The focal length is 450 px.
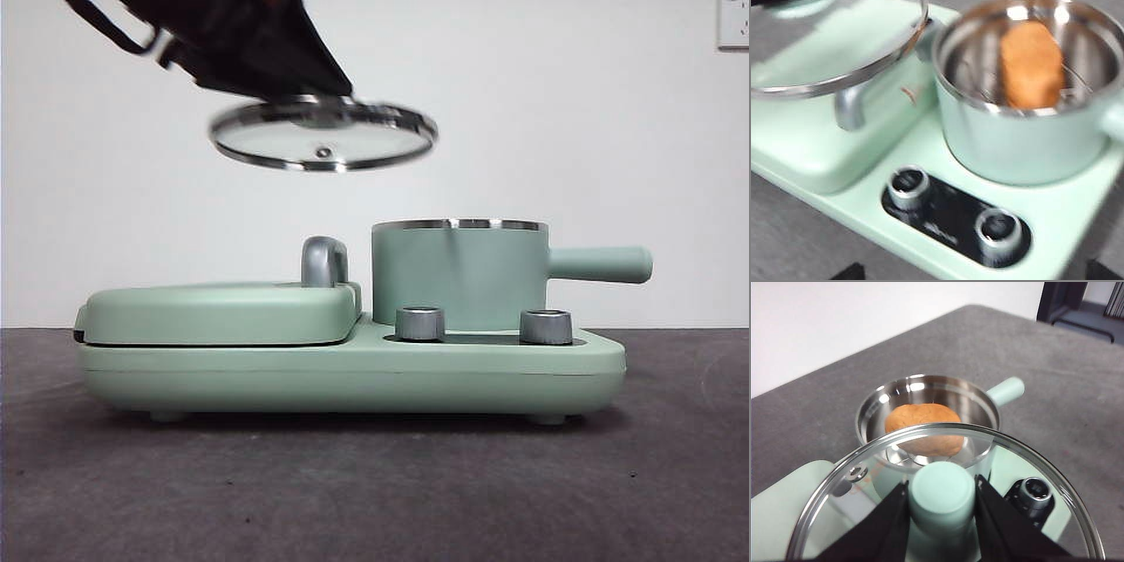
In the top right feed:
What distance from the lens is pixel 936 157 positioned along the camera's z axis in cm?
40.6

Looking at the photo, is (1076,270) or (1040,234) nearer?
(1040,234)

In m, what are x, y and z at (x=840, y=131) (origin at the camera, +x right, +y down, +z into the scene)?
(-0.081, -0.006, 0.391)

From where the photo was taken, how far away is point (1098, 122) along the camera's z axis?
1.085 ft

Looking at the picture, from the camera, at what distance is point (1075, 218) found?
1.134 feet

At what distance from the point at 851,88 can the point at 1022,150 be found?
5.76 inches

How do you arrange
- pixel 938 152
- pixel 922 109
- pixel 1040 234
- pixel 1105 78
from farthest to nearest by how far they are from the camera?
pixel 922 109
pixel 938 152
pixel 1105 78
pixel 1040 234

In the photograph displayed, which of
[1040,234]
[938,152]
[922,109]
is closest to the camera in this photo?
[1040,234]

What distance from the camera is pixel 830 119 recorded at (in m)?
0.40

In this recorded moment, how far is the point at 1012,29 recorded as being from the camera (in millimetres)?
399

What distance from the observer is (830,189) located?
0.38 meters

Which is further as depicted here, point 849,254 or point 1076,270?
point 849,254

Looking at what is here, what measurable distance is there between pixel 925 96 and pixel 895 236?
143 millimetres

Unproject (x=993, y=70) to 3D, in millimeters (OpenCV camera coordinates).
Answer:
(51, -63, 413)

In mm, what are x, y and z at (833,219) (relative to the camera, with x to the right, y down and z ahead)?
(-91, 70, 402)

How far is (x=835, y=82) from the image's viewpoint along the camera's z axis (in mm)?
361

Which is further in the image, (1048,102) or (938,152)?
(938,152)

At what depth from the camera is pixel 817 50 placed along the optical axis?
484 millimetres

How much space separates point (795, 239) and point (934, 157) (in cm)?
15.3

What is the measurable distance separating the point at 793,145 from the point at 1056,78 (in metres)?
0.22

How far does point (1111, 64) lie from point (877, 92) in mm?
200

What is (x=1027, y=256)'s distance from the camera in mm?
327

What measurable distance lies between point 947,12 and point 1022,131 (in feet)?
0.76
